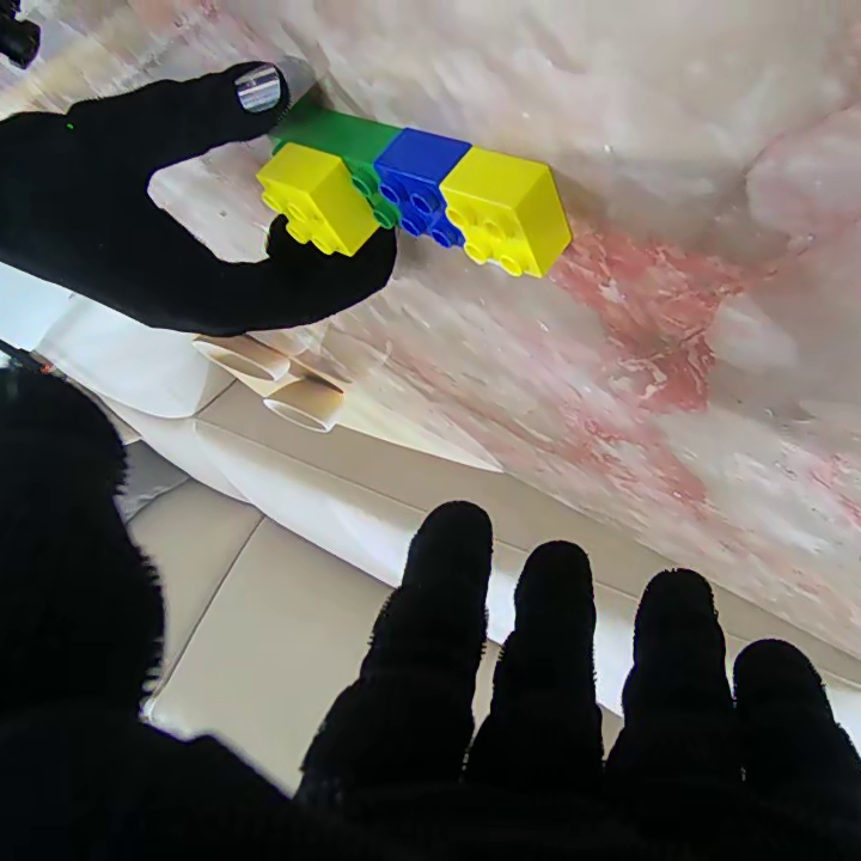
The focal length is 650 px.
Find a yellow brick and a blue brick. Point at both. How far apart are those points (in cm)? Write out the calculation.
Yellow brick: at (311, 193), depth ≈ 23.6 cm
Blue brick: at (422, 153), depth ≈ 21.7 cm
Difference in the image plane ≈ 4.3 cm
Depth difference = 23.6 − 21.7 = 1.9 cm
Total distance = √(difference in the image plane² + depth difference²) = √(4.3² + 1.9²) = 4.7 cm
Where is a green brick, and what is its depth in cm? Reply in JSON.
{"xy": [316, 127], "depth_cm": 24.6}
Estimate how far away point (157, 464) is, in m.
0.84
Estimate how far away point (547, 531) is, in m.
0.58
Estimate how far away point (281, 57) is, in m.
0.23
